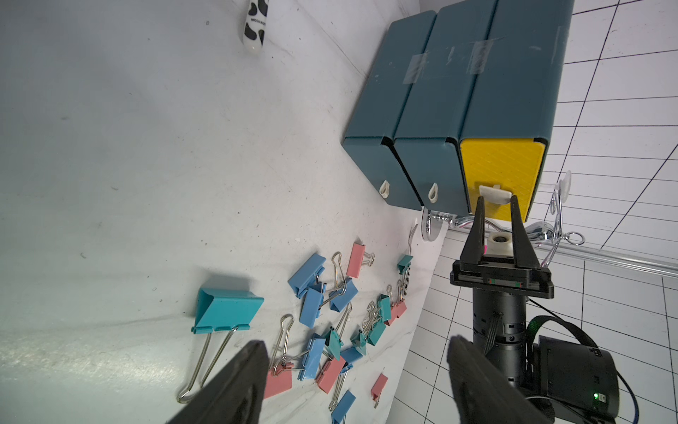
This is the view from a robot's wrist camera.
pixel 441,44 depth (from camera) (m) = 0.290
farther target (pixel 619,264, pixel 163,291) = pixel 619,264
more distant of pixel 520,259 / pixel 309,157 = pixel 309,157
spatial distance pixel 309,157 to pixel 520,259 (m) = 0.241
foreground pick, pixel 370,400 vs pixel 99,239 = pixel 99,239
